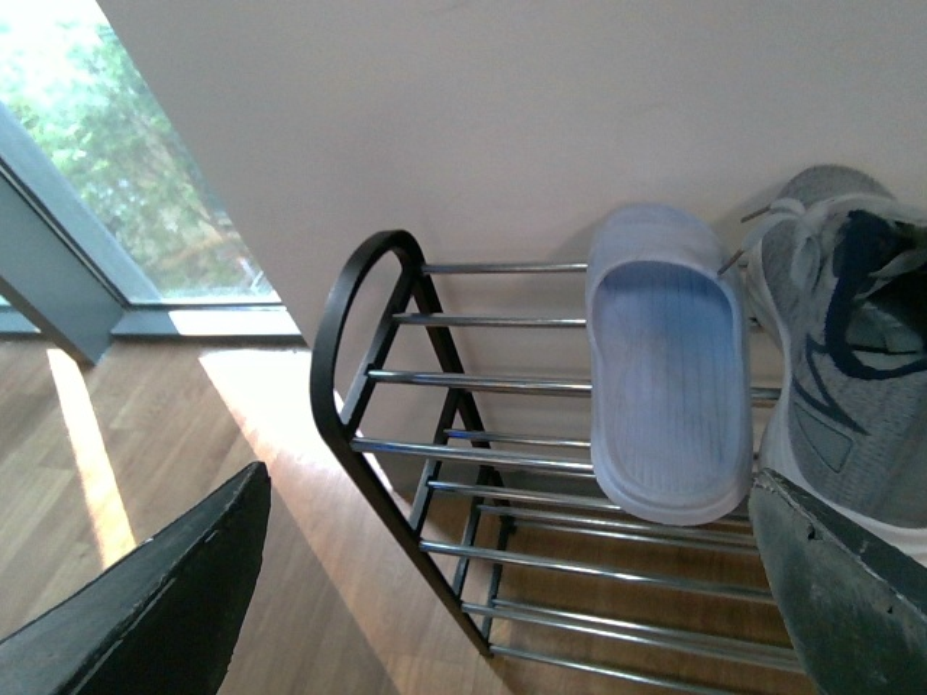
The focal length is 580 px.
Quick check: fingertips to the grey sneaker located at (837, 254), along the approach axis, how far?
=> Roughly 163 mm.
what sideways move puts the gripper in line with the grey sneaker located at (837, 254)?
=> Should be 155 mm to the right.
